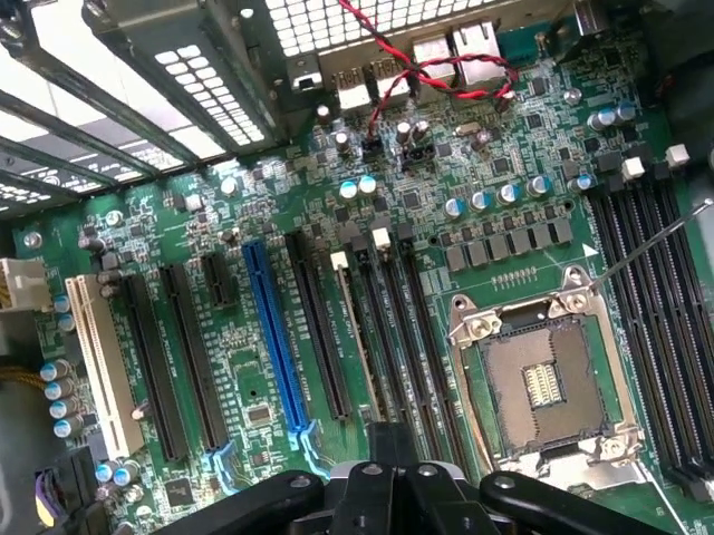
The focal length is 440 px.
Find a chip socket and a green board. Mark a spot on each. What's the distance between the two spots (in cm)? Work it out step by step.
Chip socket: pixel (541, 378), depth ≈ 20.8 cm
Green board: pixel (288, 186), depth ≈ 21.3 cm
Offset across the image ≈ 15.2 cm
Depth offset = 21.3 − 20.8 = 0.5 cm
Total distance = √(offset across the image² + depth offset²) = √(15.2² + 0.5²) = 15.2 cm
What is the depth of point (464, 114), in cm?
21.1
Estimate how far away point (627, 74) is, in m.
0.21
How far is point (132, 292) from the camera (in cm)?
20.3
